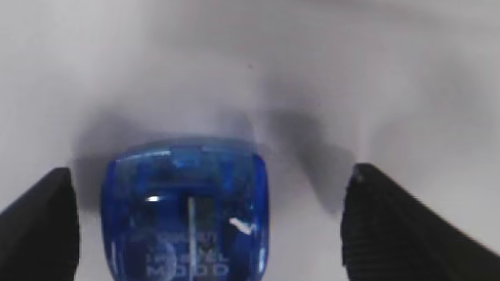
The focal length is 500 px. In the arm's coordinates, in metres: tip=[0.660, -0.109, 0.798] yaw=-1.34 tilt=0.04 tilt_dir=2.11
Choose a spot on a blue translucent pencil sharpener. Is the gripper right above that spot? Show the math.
Blue translucent pencil sharpener: at (185, 202)
Where the gripper would land: (207, 180)
Offset right in the picture ≈ -0.004 m
Offset up in the picture ≈ 0.005 m (measured in the arm's xy plane; from this camera angle, the point appears below the landing spot)
Picture right, in the arm's axes = (cos(yaw), sin(yaw)) = (cos(-1.34), sin(-1.34)) = (0.229, -0.973)
Picture up, in the arm's axes = (-sin(yaw), cos(yaw)) = (0.973, 0.229)
Move = offset right × picture right + offset up × picture up = -0.004 × (0.229, -0.973) + 0.005 × (0.973, 0.229) = (0.004, 0.005) m
New position = tip + move = (0.660, -0.109) + (0.004, 0.005) = (0.664, -0.104) m
Length of the move = √(0.004² + 0.005²) = 0.006 m
Lined up (within 0.02 m)? 0.006 < 0.02, so yes
